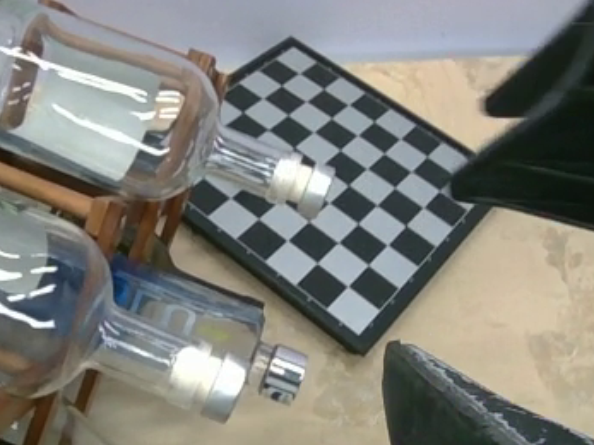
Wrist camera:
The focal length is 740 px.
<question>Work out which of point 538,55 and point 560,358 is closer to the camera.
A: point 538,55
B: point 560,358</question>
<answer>A</answer>
